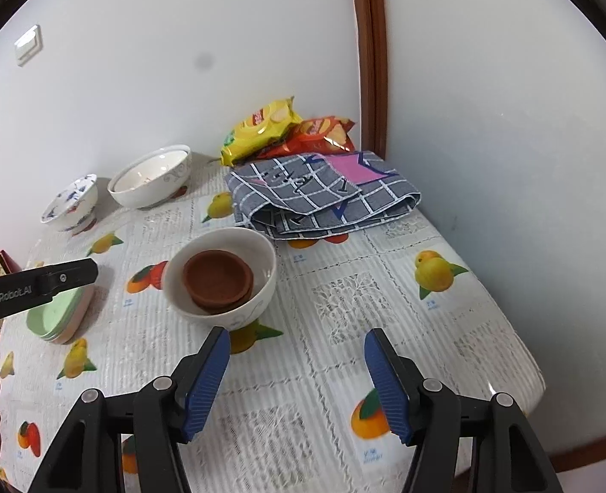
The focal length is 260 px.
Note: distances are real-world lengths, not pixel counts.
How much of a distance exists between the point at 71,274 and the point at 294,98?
59.4 cm

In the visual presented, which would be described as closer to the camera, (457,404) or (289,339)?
(457,404)

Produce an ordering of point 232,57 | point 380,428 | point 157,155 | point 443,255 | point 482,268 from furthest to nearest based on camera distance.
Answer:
point 157,155 → point 232,57 → point 482,268 → point 443,255 → point 380,428

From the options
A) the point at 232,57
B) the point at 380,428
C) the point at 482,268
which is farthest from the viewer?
the point at 232,57

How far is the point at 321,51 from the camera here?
0.499m

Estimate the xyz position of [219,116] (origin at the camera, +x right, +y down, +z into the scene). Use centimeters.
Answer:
(-19.4, -30.7, 54.4)

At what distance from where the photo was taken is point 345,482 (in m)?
0.149

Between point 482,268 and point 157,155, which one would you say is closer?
point 482,268

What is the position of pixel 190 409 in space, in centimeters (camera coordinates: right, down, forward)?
(-3.5, 5.0, 6.5)

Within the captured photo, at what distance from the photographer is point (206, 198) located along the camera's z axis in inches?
17.44

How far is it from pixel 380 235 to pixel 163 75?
1.834ft

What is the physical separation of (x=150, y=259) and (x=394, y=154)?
59.5 centimetres

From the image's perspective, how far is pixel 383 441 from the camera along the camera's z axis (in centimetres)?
17.2

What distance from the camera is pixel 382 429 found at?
18.1 cm

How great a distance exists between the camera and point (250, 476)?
0.510 feet

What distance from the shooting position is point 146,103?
0.460 m

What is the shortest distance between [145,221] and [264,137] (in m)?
0.275

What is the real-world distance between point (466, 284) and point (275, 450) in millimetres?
281

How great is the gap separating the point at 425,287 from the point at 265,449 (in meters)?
0.243

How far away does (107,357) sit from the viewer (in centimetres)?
23.9

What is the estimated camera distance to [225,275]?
267 mm

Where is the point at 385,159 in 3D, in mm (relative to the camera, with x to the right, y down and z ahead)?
(224, -238, 668)

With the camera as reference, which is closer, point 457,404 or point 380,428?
point 457,404
